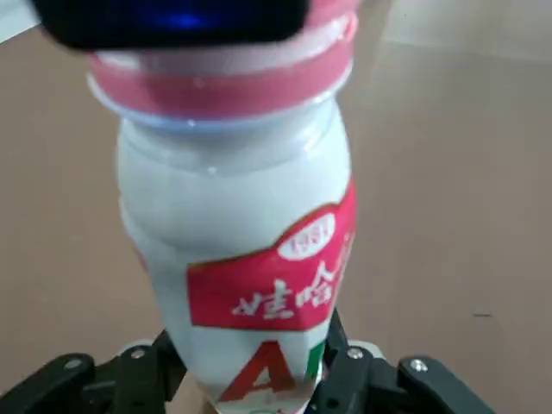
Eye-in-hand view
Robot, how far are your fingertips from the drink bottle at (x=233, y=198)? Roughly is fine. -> Approximately 0.11 meters.
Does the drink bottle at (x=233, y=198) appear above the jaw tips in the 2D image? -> Yes.
